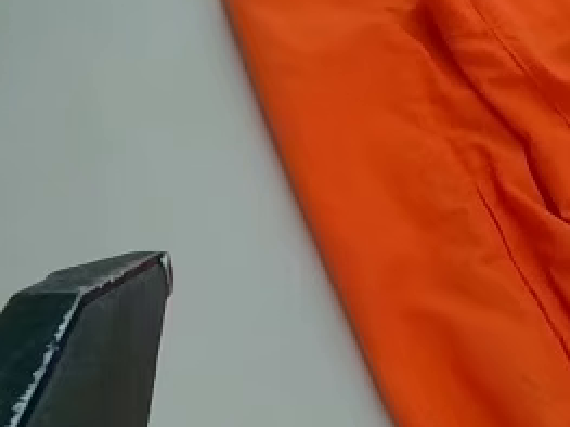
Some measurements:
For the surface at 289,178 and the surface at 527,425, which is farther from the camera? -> surface at 289,178
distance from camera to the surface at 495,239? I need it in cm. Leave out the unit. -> 27.5
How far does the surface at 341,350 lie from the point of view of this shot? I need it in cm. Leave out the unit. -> 25.8
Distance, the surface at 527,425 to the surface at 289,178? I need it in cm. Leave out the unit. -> 10.9
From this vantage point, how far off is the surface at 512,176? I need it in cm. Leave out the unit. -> 28.7
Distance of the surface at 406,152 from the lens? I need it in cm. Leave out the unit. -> 29.1
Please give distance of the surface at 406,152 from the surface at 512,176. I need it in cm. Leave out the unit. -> 3.7
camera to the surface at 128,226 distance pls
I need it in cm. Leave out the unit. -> 26.3
